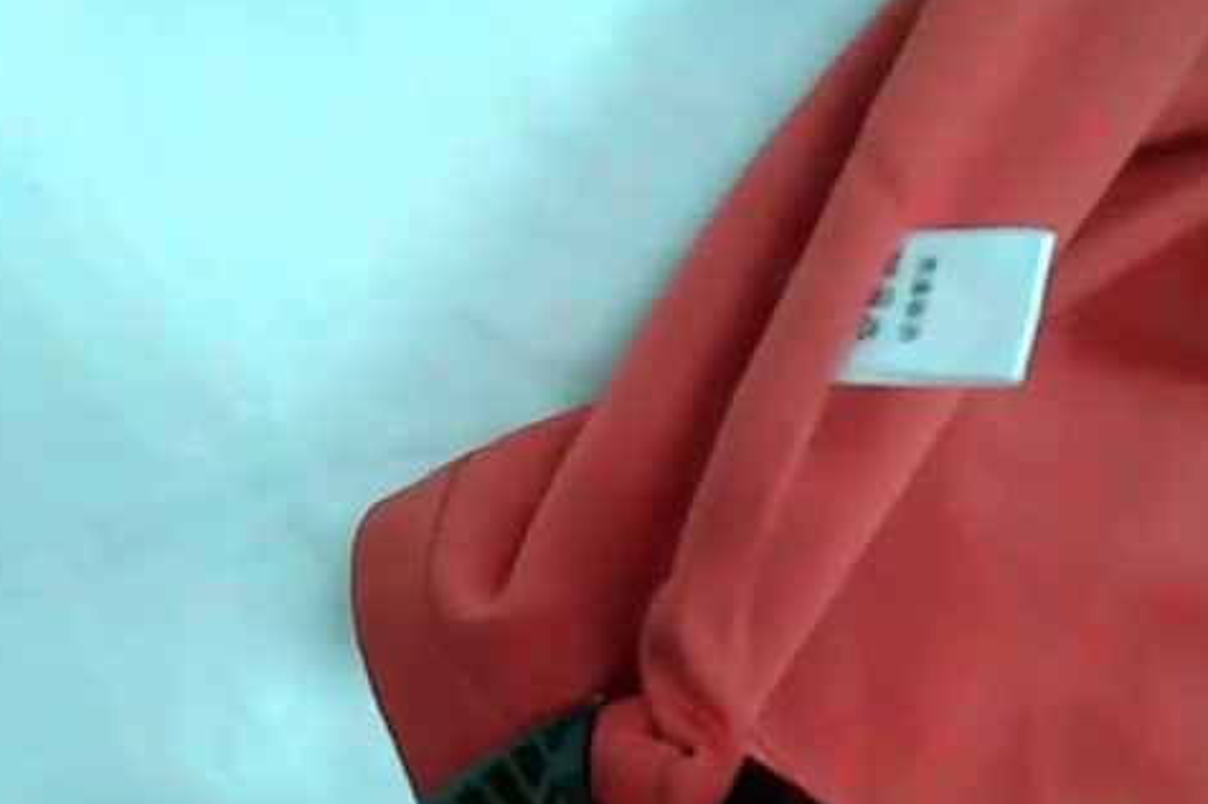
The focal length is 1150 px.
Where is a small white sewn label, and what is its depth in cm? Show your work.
Pixel: (947, 308)
Opposite edges: (866, 306), (1041, 306)
Span in pixels = 1041 - 866 = 175 px
Real span ≈ 1.9 cm
Depth = focal length × real span / span in pixels = 1150 × 1.9 / 175 = 12.5 cm
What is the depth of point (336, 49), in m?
0.13
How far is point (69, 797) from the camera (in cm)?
17.3
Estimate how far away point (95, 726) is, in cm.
16.8
